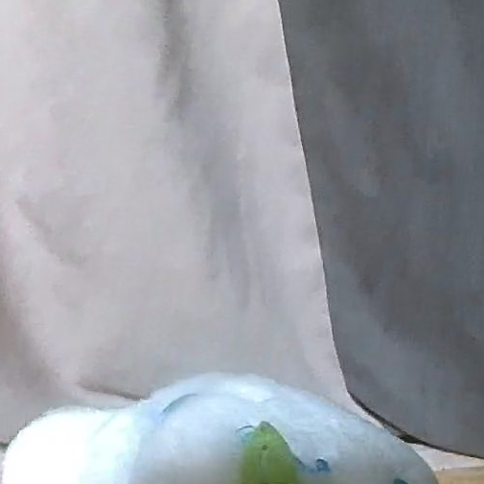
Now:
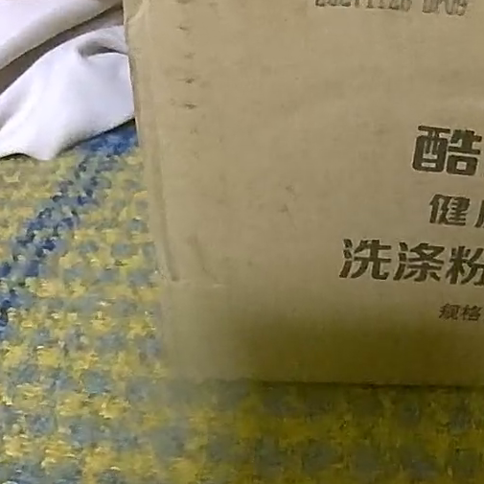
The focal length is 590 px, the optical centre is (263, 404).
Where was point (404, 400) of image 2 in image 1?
out of view
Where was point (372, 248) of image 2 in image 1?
out of view
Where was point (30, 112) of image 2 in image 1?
out of view
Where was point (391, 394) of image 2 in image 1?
out of view
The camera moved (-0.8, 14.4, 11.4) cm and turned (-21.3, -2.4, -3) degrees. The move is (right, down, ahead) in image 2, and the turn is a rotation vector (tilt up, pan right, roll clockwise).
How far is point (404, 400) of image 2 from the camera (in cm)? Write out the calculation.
Same point in image 1: out of view, so can't triangulate
Estimated depth ≈ 19.6 cm
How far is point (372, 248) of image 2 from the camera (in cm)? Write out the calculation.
Same point in image 1: out of view, so can't triangulate
Estimated depth ≈ 15.3 cm
